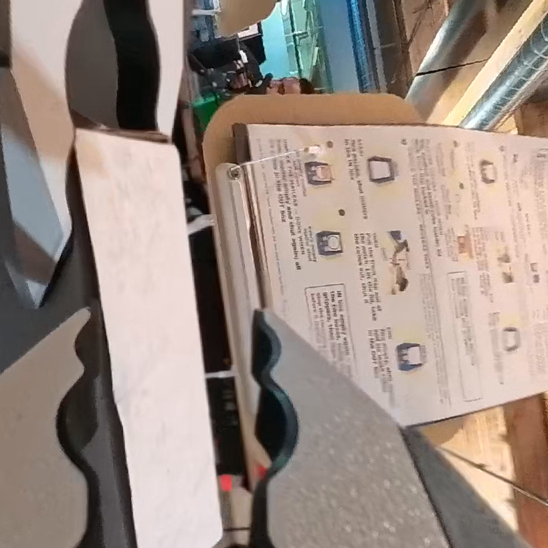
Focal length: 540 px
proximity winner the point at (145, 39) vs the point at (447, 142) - the point at (145, 39)
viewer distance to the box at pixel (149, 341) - 16.6 cm
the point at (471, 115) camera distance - 471.1 cm
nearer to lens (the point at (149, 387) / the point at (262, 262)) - the point at (149, 387)
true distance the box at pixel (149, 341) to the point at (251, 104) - 38.3 cm
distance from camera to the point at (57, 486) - 7.2 cm
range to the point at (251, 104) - 51.1 cm
